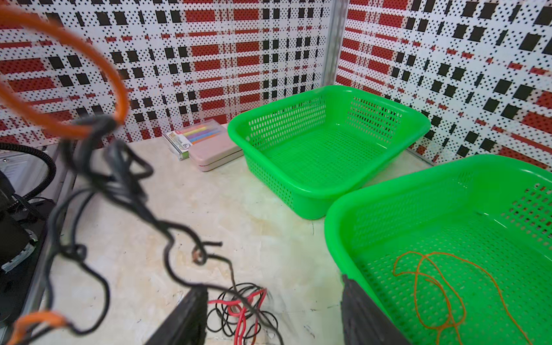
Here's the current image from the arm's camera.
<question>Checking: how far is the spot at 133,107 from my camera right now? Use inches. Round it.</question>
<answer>22 inches</answer>
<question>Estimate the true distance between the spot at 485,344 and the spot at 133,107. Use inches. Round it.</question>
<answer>30 inches</answer>
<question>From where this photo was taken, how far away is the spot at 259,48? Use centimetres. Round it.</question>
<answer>62 centimetres</answer>
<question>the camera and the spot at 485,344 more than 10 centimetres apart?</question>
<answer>yes</answer>
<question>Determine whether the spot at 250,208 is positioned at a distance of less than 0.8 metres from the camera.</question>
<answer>yes</answer>
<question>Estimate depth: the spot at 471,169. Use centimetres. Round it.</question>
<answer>36 centimetres</answer>
